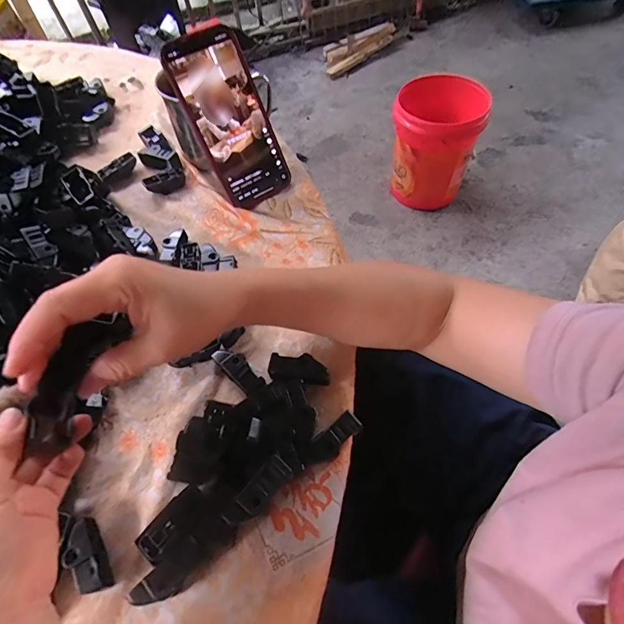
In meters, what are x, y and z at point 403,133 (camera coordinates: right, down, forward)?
(0.248, -0.485, 1.031)

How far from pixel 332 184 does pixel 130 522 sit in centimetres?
121.4

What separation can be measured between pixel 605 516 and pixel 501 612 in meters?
0.10

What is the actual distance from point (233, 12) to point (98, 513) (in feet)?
5.61

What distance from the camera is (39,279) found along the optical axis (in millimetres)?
304

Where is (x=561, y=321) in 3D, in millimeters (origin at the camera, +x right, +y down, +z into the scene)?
(183, 7, 279)

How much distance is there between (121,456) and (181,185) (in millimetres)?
290

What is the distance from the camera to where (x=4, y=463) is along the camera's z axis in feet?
0.64

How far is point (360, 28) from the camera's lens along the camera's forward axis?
1249 mm

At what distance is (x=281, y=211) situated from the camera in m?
0.41

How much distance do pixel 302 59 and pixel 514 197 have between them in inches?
35.52

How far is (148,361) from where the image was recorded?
22.4cm

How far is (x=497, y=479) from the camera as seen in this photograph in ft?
1.53

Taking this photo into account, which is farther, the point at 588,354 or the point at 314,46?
the point at 314,46

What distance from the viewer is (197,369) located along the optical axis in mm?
326

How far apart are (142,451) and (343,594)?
10.23 inches

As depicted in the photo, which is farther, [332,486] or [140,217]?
[140,217]

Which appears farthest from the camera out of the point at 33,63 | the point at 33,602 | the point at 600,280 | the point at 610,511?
the point at 600,280

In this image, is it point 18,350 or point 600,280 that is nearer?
point 18,350

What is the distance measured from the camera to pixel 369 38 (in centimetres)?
125.4

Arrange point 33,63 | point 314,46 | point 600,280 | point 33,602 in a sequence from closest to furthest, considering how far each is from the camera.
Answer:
point 33,602 < point 33,63 < point 600,280 < point 314,46

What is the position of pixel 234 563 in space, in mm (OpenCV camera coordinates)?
(-53, 170, 256)

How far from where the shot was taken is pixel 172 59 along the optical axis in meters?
0.34
